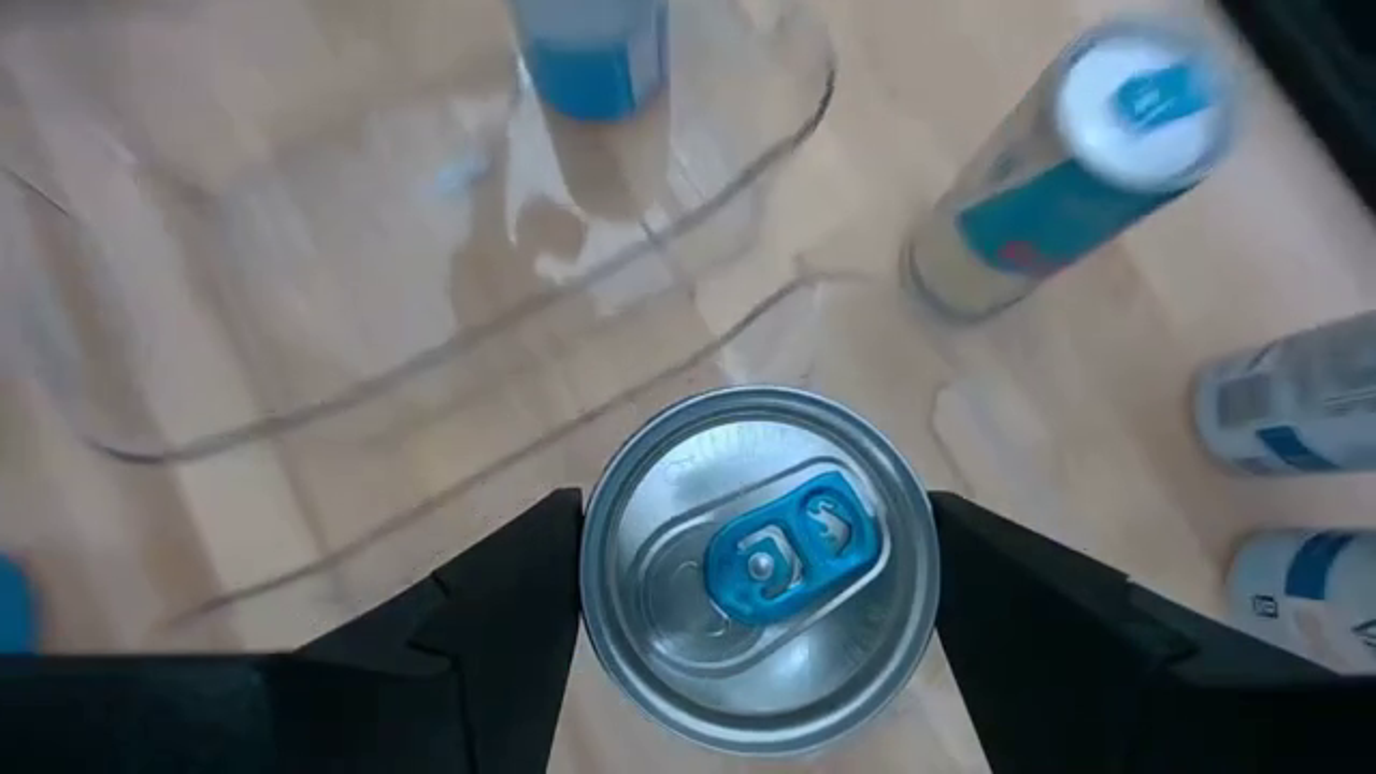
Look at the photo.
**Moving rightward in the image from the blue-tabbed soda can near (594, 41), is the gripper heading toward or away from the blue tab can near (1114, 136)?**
toward

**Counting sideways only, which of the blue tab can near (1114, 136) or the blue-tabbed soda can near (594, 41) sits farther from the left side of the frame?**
the blue tab can

